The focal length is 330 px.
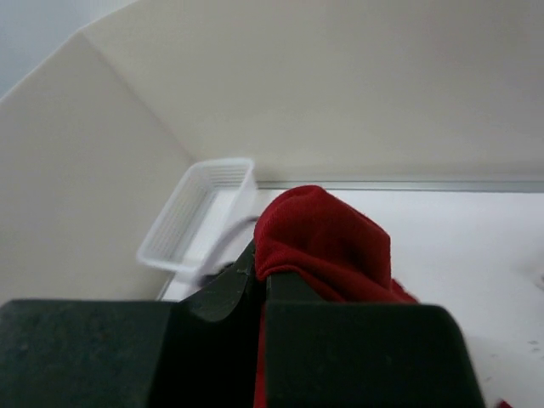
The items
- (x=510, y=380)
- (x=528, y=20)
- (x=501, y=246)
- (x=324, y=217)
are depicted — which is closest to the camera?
(x=324, y=217)

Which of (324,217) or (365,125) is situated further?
(365,125)

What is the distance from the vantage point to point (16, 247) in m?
0.670

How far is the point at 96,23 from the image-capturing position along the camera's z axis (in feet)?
2.343

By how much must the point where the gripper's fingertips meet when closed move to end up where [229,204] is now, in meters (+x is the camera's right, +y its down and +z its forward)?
(-0.144, -0.010, 0.863)

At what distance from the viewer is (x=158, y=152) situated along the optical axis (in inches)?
37.38

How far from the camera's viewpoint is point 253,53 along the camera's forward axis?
2.093 ft

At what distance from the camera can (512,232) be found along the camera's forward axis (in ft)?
2.013

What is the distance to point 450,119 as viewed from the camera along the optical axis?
23.92 inches

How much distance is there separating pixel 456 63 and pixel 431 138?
0.170 meters

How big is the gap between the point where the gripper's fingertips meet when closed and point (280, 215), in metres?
0.027

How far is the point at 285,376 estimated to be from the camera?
0.030m

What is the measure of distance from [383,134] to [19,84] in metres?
0.750

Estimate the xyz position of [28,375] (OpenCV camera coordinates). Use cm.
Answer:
(-2.3, 1.6, 3.0)

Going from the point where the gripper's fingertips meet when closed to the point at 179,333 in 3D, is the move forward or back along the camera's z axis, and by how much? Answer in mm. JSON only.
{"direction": "back", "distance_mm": 111}

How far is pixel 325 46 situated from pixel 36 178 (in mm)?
642

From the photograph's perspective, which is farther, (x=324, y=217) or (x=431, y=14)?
(x=431, y=14)

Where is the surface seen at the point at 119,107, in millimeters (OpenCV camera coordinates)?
(-410, -241, 847)

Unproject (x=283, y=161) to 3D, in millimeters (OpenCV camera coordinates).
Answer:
(10, -108, 896)

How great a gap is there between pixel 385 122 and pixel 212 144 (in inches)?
19.34

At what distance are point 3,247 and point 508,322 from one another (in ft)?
3.049

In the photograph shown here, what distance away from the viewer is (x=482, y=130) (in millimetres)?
604

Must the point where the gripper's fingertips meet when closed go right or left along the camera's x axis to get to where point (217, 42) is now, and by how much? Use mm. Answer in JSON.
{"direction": "left", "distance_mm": 116}

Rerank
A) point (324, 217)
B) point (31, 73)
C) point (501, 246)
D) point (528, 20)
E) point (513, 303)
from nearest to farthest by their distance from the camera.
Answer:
point (324, 217)
point (528, 20)
point (513, 303)
point (501, 246)
point (31, 73)

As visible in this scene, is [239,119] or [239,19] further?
[239,119]

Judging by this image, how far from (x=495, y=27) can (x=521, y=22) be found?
0.096 ft

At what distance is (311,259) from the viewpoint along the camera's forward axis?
0.375 feet
